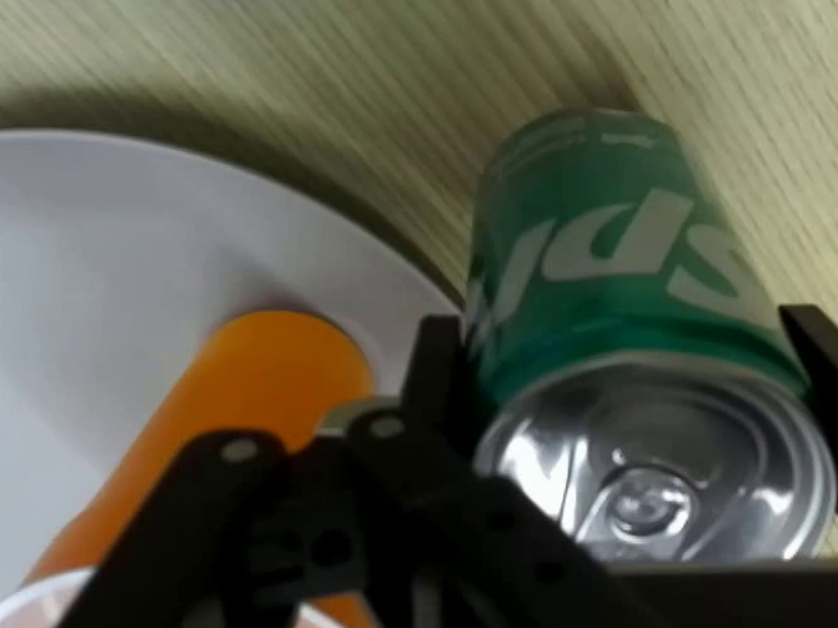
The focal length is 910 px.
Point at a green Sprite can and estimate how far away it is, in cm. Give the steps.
Position in the image: (650, 436)
Edges: (467, 349), (779, 327)
Size in pixels = sqrt((779 - 467)**2 + (349 - 327)**2) = 313 px
Actual size ~ 4.8 cm
Distance from the camera = focal length * actual size / size in pixels = 910 * 4.8 / 313 = 14.0 cm
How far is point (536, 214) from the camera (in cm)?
16.6
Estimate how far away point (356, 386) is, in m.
0.260
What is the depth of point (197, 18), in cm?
23.6
